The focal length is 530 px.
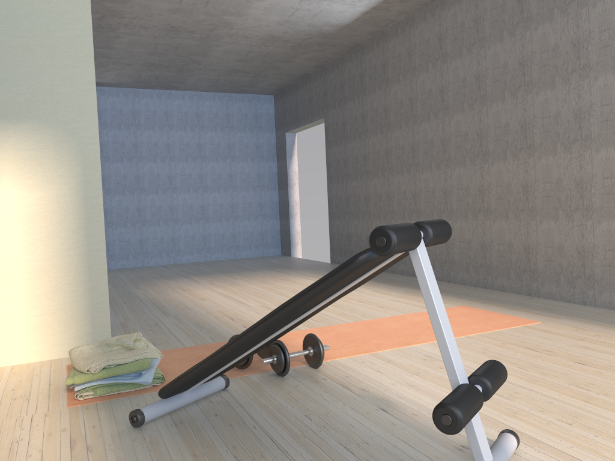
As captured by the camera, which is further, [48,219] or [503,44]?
[503,44]

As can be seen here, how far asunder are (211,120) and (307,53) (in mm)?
2567

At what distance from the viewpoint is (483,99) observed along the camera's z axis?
15.4ft

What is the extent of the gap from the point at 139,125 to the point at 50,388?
636 cm

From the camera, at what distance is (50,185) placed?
3.04 m

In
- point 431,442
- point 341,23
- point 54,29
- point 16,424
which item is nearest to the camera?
point 431,442

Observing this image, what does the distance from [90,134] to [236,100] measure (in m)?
6.01

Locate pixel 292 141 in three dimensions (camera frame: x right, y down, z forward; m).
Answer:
(-0.25, -1.48, 8.86)

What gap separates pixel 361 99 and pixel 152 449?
17.8 ft

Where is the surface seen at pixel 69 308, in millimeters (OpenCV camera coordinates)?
(-1380, 455, 3094)

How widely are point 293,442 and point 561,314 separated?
2536 mm

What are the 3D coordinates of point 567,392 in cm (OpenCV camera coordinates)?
(106, 67, 218)

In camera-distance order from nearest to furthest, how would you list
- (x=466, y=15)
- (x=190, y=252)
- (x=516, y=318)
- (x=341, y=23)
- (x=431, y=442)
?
(x=431, y=442) → (x=516, y=318) → (x=466, y=15) → (x=341, y=23) → (x=190, y=252)

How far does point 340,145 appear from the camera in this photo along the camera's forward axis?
7.12 m

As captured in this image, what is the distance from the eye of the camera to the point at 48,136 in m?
3.03

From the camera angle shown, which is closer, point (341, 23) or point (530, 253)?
point (530, 253)

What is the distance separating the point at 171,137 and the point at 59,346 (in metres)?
5.86

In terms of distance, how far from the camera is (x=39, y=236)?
9.91 ft

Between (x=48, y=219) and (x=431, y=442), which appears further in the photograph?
(x=48, y=219)

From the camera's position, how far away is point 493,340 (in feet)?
10.0

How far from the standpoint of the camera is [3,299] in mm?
2954

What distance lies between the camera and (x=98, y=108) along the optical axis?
802cm

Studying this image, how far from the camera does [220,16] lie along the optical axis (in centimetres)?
536
